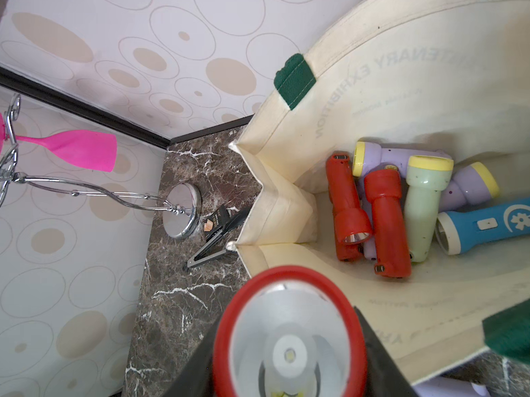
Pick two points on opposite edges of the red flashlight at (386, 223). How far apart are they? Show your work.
True size: about 3.4 cm
Edge pixels: (374, 225), (403, 221)
Size in pixels = sqrt((403 - 374)^2 + (225 - 221)^2) = 29 px
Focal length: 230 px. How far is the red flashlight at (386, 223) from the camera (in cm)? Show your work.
Depth = focal length * true size / size in pixels = 230 * 3.4 / 29 = 27.0 cm
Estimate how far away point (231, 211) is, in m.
0.537
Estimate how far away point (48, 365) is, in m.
0.551
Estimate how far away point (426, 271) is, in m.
0.265
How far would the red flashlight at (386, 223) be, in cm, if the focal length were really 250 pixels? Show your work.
Depth = focal length * true size / size in pixels = 250 * 3.4 / 29 = 29.3 cm
